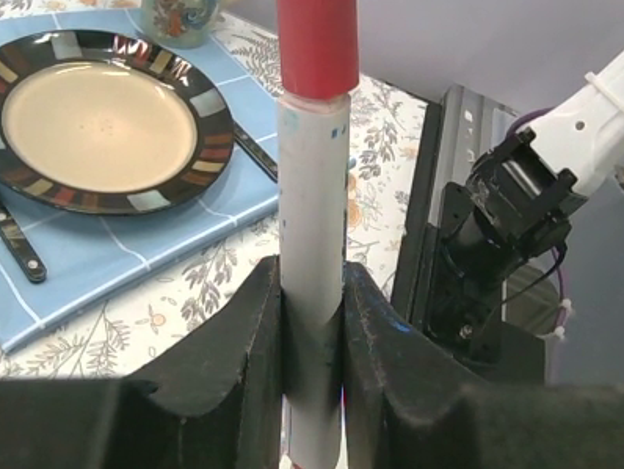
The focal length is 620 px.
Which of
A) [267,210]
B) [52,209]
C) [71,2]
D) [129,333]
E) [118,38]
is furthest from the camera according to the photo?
[71,2]

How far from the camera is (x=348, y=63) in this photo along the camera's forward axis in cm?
9.4

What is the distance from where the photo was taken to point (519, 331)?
0.558 m

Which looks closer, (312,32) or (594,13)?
(312,32)

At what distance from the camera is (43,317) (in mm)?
410

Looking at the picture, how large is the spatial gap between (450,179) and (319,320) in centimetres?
57.1

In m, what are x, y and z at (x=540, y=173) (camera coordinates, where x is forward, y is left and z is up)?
(0.472, -0.177, 0.047)

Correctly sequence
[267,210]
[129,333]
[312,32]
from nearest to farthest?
1. [312,32]
2. [129,333]
3. [267,210]

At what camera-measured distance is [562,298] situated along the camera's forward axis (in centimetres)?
59.7

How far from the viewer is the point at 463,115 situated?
29.56 inches

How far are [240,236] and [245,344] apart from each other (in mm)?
432

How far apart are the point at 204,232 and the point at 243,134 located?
13.6 centimetres

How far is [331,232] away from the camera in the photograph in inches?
4.35

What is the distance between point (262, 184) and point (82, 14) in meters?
0.262

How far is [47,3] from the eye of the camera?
622mm

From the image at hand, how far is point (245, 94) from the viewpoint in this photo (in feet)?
2.069

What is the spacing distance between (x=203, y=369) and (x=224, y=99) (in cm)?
56.0

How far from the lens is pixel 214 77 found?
0.633m

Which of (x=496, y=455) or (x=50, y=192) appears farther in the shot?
(x=50, y=192)

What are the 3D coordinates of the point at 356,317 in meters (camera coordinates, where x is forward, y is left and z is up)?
(0.105, -0.008, -0.014)

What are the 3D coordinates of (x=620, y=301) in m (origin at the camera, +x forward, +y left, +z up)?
(0.637, -0.320, -0.070)

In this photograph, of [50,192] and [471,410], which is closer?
[471,410]

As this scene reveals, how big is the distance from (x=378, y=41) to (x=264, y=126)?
240 millimetres
